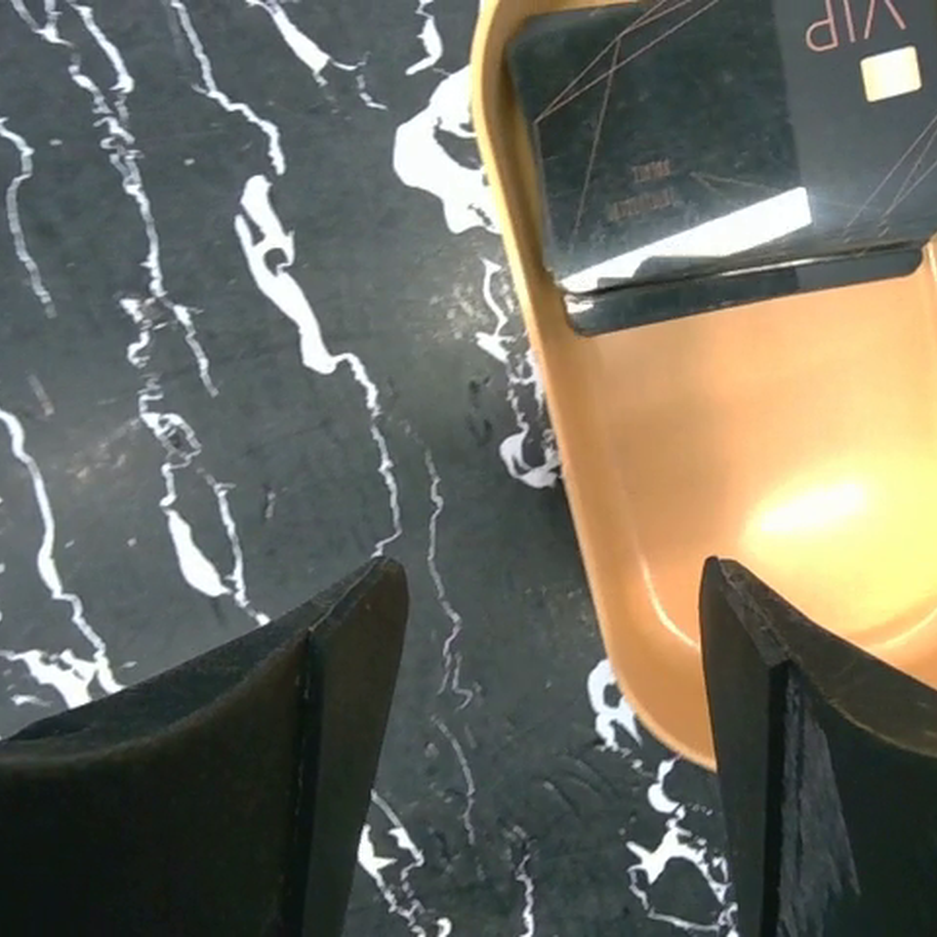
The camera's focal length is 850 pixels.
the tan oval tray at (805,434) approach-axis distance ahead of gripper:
6.3 centimetres
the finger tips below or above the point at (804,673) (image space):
above
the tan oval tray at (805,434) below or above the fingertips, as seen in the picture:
above
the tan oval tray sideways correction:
right: 6.3 centimetres
